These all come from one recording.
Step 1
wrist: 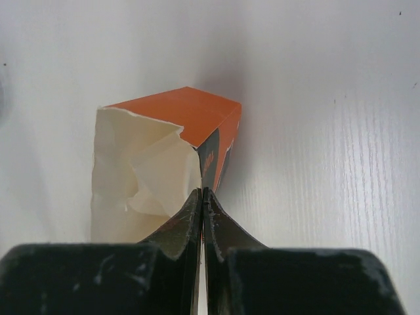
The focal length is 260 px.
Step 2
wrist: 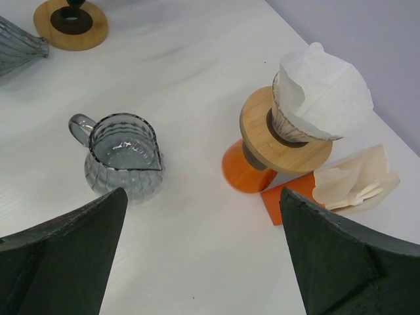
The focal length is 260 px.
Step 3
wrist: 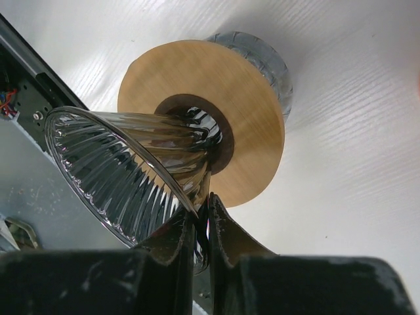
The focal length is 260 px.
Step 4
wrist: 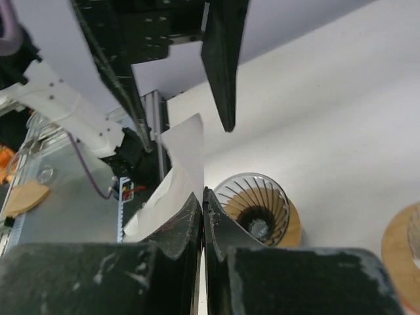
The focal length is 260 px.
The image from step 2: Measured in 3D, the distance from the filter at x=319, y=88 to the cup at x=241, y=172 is seventeen centimetres.
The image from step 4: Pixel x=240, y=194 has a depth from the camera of thirty-six centimetres.
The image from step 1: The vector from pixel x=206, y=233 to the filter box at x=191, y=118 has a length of eight centimetres.
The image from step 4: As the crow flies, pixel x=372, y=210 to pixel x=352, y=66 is thirty-three centimetres.
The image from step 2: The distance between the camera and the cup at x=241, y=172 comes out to thirty-eight centimetres.
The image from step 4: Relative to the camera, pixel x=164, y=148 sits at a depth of sixty-seven centimetres.
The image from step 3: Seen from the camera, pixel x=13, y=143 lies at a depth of forty-six centimetres.
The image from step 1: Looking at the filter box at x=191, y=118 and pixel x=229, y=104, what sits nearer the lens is the filter box at x=191, y=118.
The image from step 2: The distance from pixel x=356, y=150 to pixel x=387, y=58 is twenty centimetres.
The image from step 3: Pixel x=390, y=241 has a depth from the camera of twenty-eight centimetres.
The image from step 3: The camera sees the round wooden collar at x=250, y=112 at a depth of fifteen centimetres.
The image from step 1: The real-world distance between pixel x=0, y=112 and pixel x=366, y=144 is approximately forty-five centimetres.
